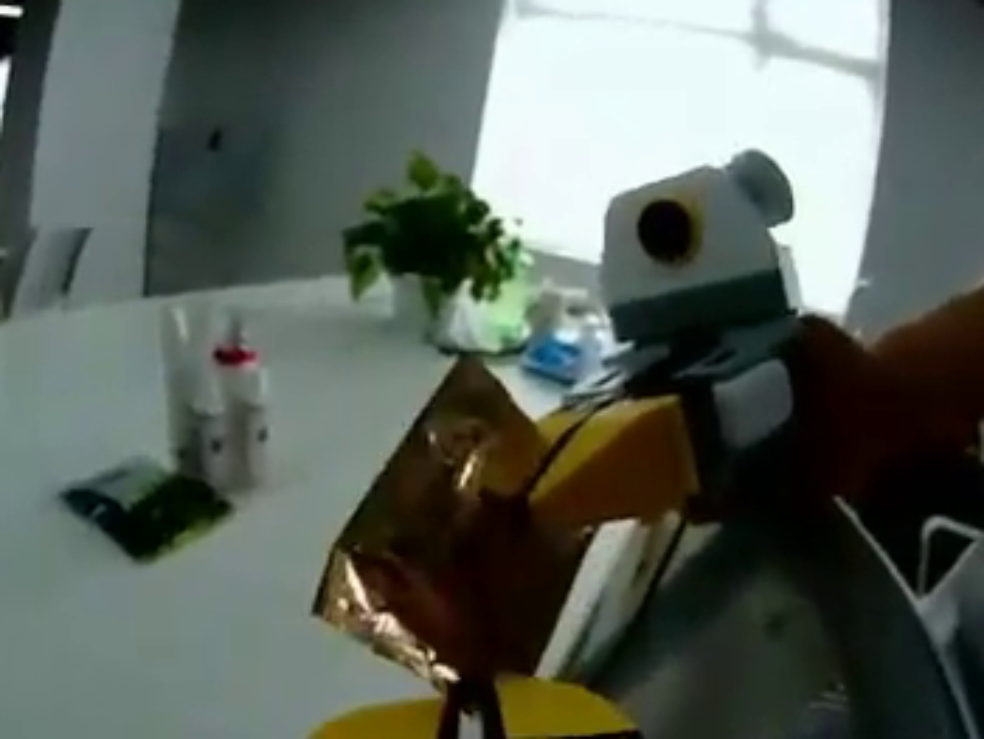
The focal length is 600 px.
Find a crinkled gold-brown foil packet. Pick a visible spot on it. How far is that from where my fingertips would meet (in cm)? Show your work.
Where the fingertips would meet: at (460, 637), depth ≈ 12.4 cm
Crinkled gold-brown foil packet: at (445, 577), depth ≈ 11.9 cm
Forward = object depth − fingertip depth = 11.9 − 12.4 = -0.5 cm
Right of the fingertips ≈ -0.3 cm
Down from the fingertips ≈ -1.6 cm
Straight-line distance = √(forward² + right² + down²) = √((-0.5)² + (-0.3)² + (-1.6)²) = 1.7 cm
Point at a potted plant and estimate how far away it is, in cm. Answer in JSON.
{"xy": [425, 237], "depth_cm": 119.0}
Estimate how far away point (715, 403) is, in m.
0.15
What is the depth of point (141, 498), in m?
0.48
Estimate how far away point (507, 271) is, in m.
1.30
